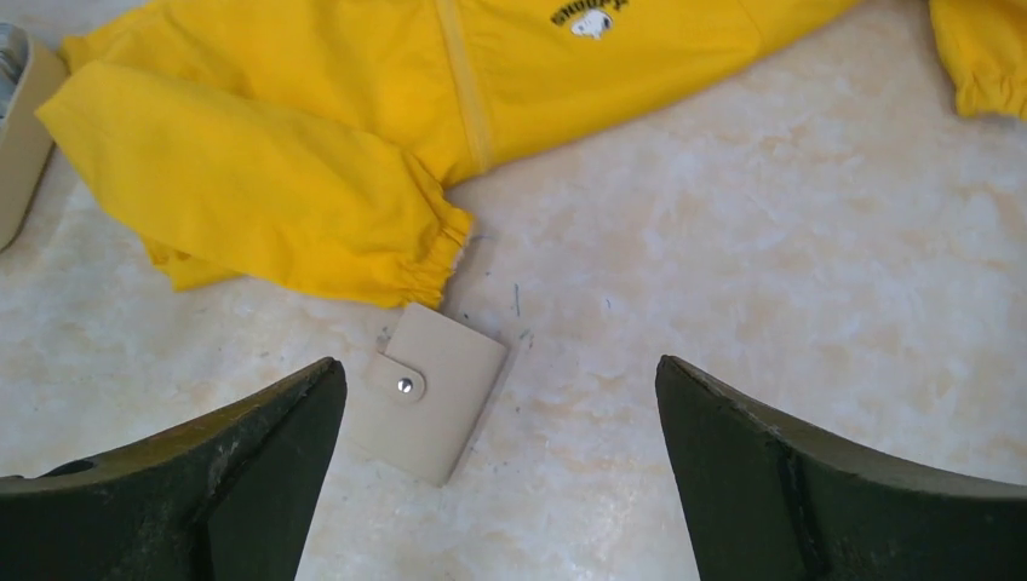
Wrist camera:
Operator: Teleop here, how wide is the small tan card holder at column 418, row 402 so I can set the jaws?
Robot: approx. 8.1 cm
